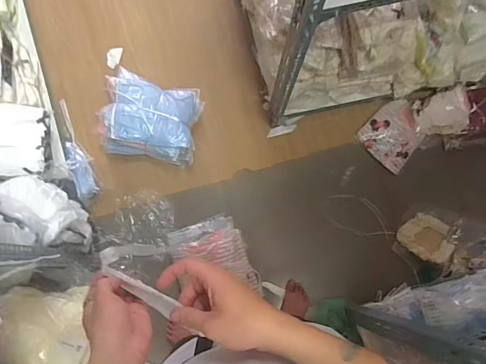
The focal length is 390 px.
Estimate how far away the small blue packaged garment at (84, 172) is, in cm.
142.2
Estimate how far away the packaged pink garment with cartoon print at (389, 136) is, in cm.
153.1
